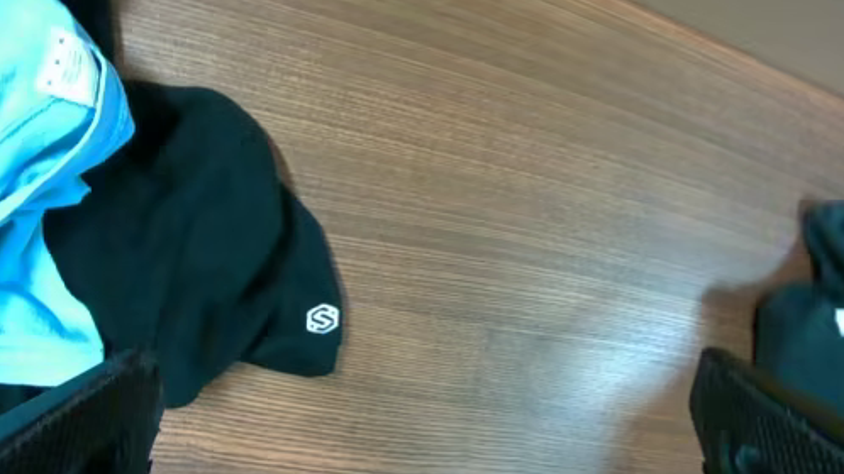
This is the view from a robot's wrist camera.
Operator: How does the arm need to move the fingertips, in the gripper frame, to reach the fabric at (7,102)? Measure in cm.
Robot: 17.0 centimetres left, 0.4 centimetres up and 13.9 centimetres forward.
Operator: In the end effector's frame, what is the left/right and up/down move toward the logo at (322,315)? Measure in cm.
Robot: The in-plane displacement from the gripper axis to the logo at (322,315) amounts to 6.1 centimetres left and 13.5 centimetres down.
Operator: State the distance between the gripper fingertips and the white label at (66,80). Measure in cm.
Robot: I'd put it at 21.3 centimetres.
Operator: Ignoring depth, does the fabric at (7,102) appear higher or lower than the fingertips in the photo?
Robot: In the photo, the fabric at (7,102) appears higher than the fingertips.
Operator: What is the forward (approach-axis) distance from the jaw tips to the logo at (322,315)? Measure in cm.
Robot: 17.7 centimetres in the pointing direction.
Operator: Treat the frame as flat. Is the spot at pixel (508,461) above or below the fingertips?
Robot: In the frame, the spot at pixel (508,461) is below the fingertips.
